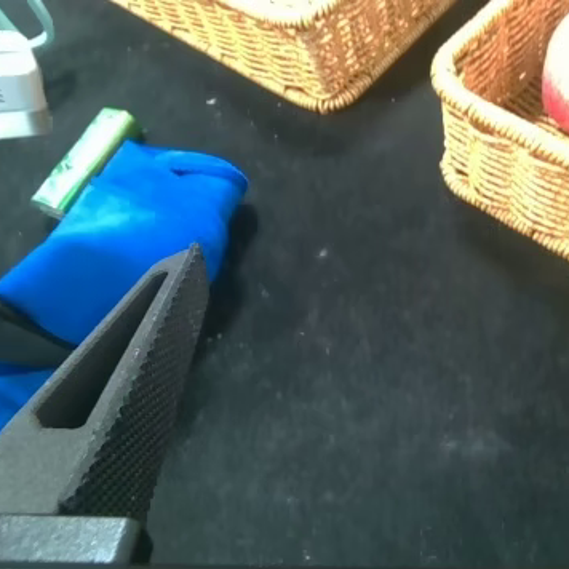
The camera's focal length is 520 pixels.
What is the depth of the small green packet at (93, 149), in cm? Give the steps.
Actual span ≈ 8.4 cm
Edge pixels: (38, 207), (128, 114)
Apparent span = √((128 - 38)² + (207 - 114)²) = 129 px
Depth = focal length × actual span / apparent span = 520 × 8.4 / 129 = 33.9 cm
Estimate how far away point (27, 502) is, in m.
0.069
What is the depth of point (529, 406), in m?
0.222
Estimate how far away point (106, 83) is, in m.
0.396
